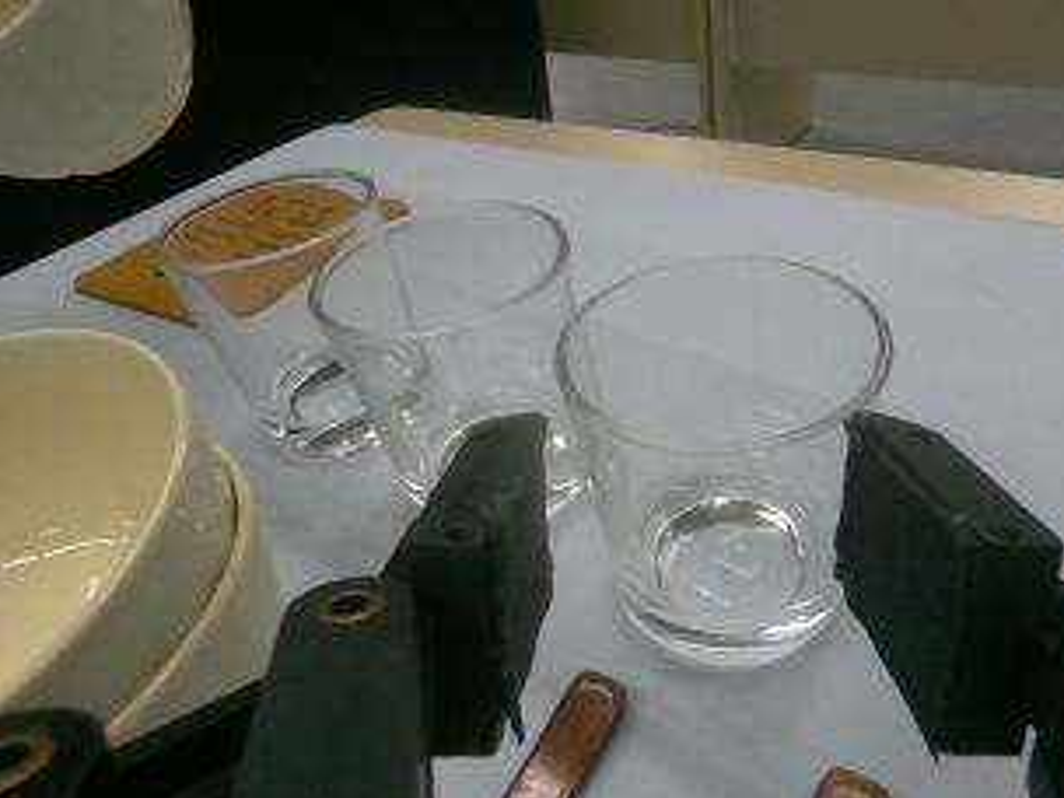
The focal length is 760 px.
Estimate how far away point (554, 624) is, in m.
0.218
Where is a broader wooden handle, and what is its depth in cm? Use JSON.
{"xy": [579, 733], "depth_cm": 18.4}
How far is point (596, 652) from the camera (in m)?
0.210
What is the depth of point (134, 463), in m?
0.193
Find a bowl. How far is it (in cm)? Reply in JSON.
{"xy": [61, 495], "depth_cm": 19.8}
